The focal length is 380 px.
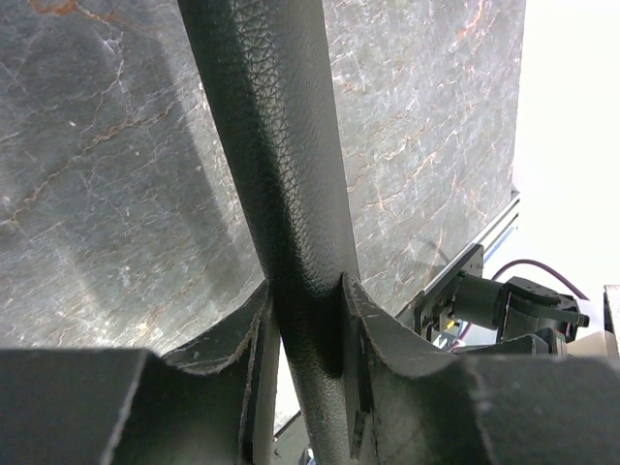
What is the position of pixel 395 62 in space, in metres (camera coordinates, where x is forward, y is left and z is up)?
(0.329, -0.070, 0.149)

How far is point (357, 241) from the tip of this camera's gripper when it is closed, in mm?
192

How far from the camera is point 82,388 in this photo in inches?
1.27

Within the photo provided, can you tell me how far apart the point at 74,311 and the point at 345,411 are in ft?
0.427

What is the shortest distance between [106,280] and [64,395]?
0.170 m

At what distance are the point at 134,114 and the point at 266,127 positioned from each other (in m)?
0.109

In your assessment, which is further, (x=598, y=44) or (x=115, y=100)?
(x=598, y=44)

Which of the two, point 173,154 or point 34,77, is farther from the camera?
point 173,154

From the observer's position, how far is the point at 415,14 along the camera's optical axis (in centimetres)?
33.8

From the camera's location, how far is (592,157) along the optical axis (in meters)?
0.605

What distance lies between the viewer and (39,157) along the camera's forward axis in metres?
0.153

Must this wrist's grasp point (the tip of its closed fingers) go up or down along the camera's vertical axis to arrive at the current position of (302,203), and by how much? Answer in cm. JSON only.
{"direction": "up", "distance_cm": 2.7}

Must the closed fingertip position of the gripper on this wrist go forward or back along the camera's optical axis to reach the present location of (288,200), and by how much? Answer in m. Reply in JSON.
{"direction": "back", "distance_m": 0.039}

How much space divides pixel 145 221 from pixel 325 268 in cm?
11.2

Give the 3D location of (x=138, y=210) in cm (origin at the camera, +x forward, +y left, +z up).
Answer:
(18.7, 8.8, 1.1)

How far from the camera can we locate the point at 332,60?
0.271 meters

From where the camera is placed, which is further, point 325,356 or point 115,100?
point 115,100

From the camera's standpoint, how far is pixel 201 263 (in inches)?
8.67

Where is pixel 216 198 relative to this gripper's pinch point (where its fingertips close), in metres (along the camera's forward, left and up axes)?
(0.070, 0.056, 0.039)

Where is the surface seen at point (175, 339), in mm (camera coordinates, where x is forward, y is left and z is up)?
(217, 80, -61)

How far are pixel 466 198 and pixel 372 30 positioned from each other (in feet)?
0.949

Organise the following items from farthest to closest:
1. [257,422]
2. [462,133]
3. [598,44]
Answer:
[598,44]
[462,133]
[257,422]

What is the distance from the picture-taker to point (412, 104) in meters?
0.363

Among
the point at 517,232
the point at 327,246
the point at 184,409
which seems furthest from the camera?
the point at 517,232

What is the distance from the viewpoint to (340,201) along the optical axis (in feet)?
0.418

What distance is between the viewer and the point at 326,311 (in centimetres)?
13.2

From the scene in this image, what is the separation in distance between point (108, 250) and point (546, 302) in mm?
431
